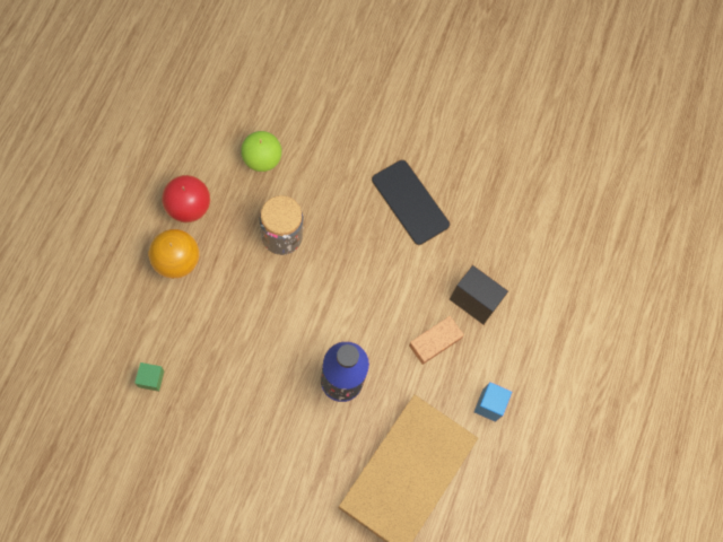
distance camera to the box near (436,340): 142 cm
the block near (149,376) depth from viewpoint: 137 cm
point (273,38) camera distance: 160 cm
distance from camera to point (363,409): 140 cm
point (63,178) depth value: 149 cm
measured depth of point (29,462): 135 cm
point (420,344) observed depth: 142 cm
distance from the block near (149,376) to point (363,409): 32 cm
